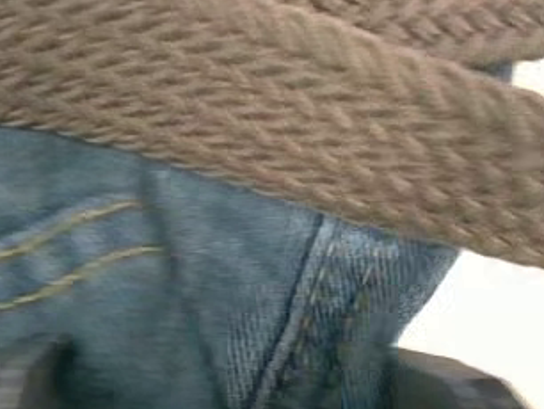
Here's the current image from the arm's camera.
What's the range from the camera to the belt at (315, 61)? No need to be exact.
~9 centimeters
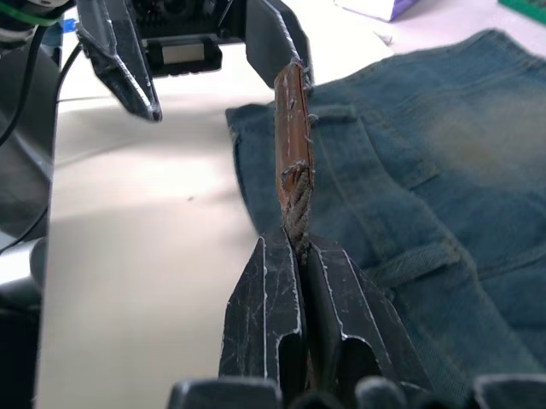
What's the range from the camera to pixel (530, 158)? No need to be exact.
~28 centimeters
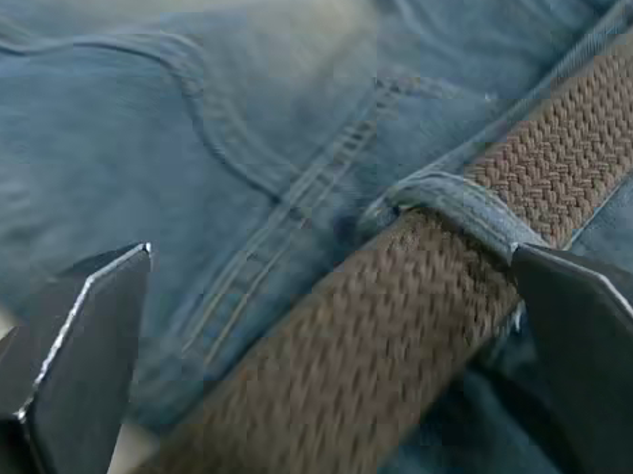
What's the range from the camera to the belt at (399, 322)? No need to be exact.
~10 centimeters
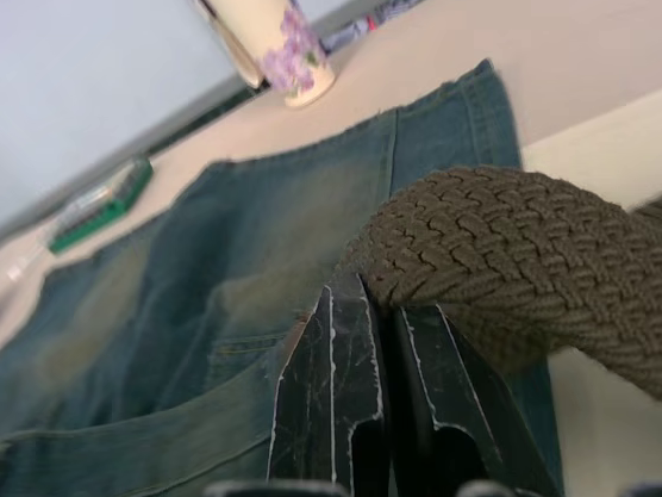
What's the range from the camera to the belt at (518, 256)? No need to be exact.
~8 centimeters
